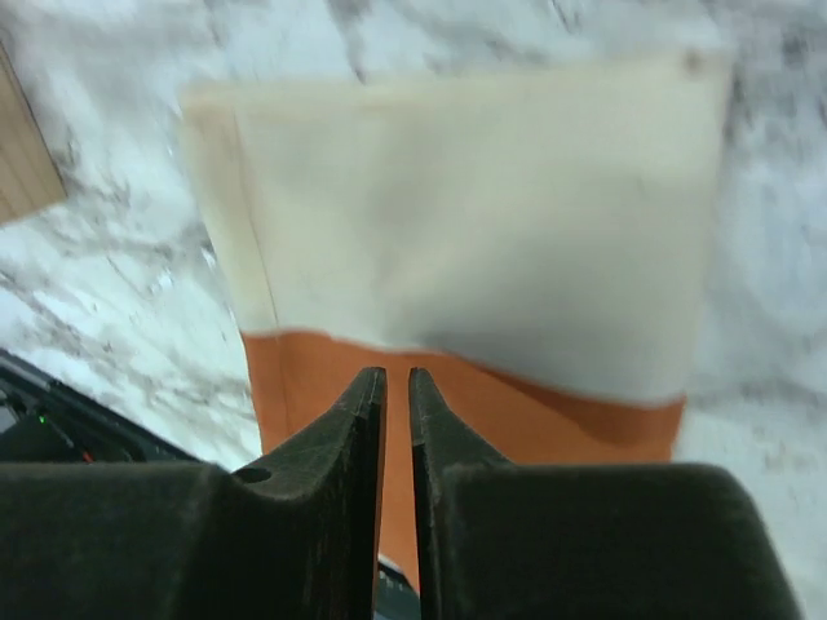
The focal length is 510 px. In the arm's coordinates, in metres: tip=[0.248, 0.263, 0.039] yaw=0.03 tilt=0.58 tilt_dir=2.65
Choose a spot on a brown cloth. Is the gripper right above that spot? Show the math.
Brown cloth: pixel (300, 371)
Where the gripper would land: (430, 343)
Gap right in the image ≈ -0.059 m
Gap up in the image ≈ -0.034 m
Image right, in the arm's axes = (cos(yaw), sin(yaw)) = (cos(0.03), sin(0.03)) = (1.000, 0.030)
Image up, in the arm's axes = (-sin(yaw), cos(yaw)) = (-0.030, 1.000)
Move = gap right * image right + gap up * image up = -0.059 * (1.000, 0.030) + (-0.034) * (-0.030, 1.000) = (-0.058, -0.036) m
New position = tip + move = (0.248, 0.263) + (-0.058, -0.036) = (0.190, 0.227) m
Distance to move = sqrt((-0.058)^2 + (-0.036)^2) = 0.068 m
Lined up (within 0.02 m)? 0.068 >= 0.02, so no
